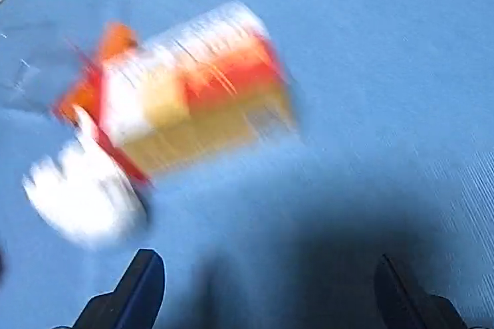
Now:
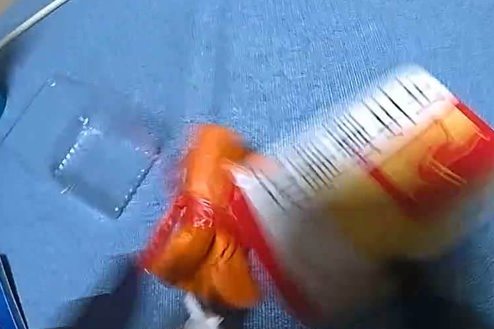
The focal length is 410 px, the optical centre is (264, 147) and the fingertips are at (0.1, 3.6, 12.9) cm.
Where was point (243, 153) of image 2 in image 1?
[129, 42]
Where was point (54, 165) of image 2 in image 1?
[6, 99]
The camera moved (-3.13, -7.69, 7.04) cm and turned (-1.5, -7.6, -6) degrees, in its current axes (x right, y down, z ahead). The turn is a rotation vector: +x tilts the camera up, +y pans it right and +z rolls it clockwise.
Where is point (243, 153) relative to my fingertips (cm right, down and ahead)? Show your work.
Same point in image 1: (129, 42)
Lens distortion: noticeable, but triangulation still works here
Corrected for the turn = (129, 42) rotated by (1.5, 7.6, 6) degrees = (198, 24)
Parallax in y = 24 - 153 = -129 px
Pixels from centre = 24 - 147 = -123 px
Depth = (focal length * move down - pixels from centre * move ahead) / parallax = (410 * (-7.69) - (-123) * 7.04) / (-129) = (-3152.9 - (-865.92)) / (-129) = -2286.98 / (-129) = 17.7 cm
Right of the camera = (x - centre x) * depth / focal length = (243 - 264) * 17.7 / 410 = -0.9 cm
Down from the camera = (y - centre y) * depth / focal length = (153 - 147) * 17.7 / 410 = 0.3 cm
Offset = (right, down, depth) - fingertips = (-0.9, 0.3, 17.7) - (0.1, 3.6, 12.9) = (-1.0, -3.3, 4.8) cm
Would closing now pinch that exact spot? no
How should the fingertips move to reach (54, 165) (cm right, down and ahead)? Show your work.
Same point in image 1: (6, 99)
Lens distortion: too large to triangulate
Depth by eye ≈ 23.8 cm
Right of the camera ≈ -13.4 cm
Down from the camera ≈ 1.1 cm
Offset = (right, down, depth) - fingertips = (-13.4, 1.1, 23.8) - (0.1, 3.6, 12.9) = (-13.5, -2.5, 10.9) cm
Would closing now pinch that exact spot? no
